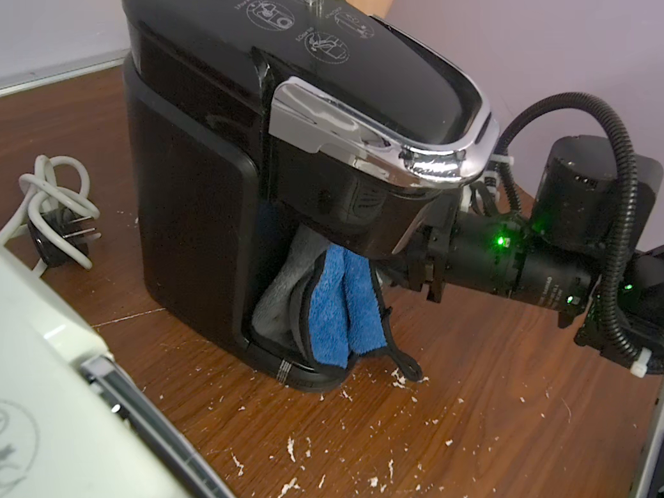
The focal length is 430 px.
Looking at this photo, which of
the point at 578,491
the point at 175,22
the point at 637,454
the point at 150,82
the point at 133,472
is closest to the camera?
the point at 133,472

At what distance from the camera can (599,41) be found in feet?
1.665

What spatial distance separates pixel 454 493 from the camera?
342mm

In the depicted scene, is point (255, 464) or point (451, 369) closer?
point (255, 464)

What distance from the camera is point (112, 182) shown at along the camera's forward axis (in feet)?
1.457

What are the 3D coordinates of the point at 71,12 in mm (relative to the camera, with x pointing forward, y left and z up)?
(503, 281, 239)

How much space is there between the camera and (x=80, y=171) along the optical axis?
1.380 ft

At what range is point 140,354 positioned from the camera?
0.350 m

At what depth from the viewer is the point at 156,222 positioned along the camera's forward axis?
314 millimetres

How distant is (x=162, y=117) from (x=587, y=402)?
462 millimetres

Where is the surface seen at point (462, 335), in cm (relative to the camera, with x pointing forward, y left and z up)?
(43.9, -13.8, -8.6)

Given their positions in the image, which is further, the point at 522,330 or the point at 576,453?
the point at 522,330

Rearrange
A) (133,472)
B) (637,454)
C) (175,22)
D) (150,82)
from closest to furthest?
(133,472), (175,22), (150,82), (637,454)

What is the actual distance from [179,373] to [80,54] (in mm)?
397

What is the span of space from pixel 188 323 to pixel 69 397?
279mm

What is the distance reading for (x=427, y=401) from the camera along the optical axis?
0.384m

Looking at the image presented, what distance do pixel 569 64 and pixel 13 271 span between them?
0.611 metres

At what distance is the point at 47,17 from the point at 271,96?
0.416 metres

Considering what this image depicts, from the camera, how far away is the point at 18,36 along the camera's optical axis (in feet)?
1.578

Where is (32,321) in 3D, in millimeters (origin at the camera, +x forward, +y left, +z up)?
(110, 73, -17)

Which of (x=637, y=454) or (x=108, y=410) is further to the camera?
(x=637, y=454)

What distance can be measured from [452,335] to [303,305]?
18.9cm

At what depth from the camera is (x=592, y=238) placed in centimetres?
27.0
